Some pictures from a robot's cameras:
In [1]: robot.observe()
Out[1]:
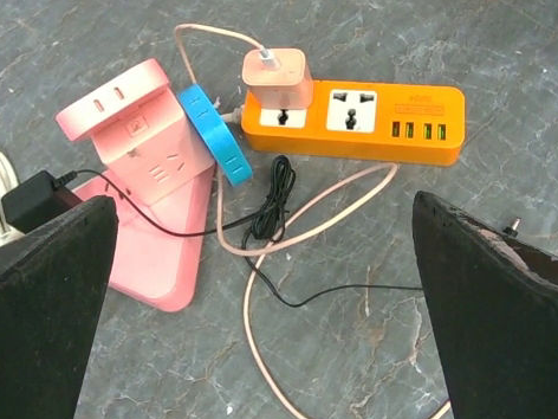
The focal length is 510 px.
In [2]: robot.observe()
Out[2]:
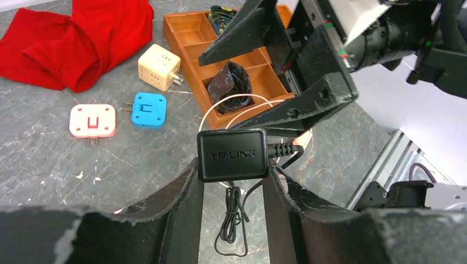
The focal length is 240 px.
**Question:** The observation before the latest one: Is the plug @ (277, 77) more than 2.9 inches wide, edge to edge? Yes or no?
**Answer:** no

